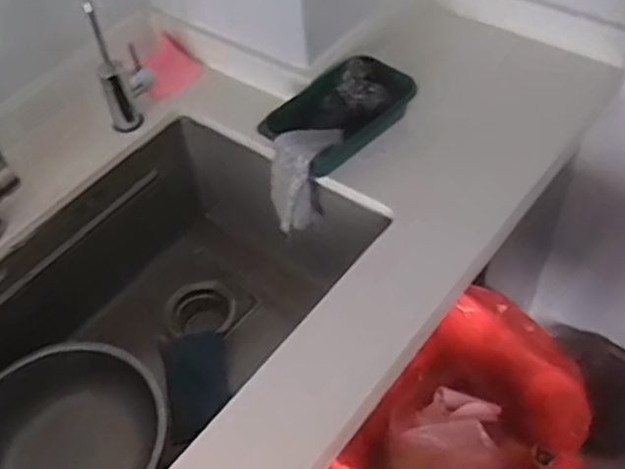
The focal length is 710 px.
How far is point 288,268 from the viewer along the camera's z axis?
1.048 meters

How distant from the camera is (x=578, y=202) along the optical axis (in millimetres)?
1278

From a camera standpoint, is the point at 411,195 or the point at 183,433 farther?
the point at 183,433

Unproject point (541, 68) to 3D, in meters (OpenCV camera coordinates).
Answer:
(0.343, -0.248, 1.075)

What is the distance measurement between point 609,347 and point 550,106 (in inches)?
19.17

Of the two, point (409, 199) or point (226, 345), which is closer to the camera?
point (409, 199)

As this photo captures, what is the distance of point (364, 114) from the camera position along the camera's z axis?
871mm

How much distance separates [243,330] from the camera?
100.5cm

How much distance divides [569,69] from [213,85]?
51.4 centimetres

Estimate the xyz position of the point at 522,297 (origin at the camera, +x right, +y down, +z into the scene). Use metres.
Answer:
(0.426, 0.127, 1.450)

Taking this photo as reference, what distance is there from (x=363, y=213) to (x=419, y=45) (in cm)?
47.8

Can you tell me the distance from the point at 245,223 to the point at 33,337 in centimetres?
35.6

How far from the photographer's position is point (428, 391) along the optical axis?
32.58 inches

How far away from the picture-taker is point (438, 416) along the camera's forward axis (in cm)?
79.4

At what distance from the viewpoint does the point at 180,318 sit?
3.426 feet

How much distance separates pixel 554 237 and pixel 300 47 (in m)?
0.701

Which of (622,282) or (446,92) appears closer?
(446,92)

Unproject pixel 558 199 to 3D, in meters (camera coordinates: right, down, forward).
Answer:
(0.438, -0.062, 1.278)

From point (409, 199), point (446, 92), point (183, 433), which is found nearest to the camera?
point (409, 199)

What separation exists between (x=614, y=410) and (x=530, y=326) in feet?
2.131

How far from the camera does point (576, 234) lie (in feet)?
4.396

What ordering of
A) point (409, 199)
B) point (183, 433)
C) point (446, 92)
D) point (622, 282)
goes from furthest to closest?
point (622, 282), point (446, 92), point (183, 433), point (409, 199)

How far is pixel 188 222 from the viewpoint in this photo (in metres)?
1.050
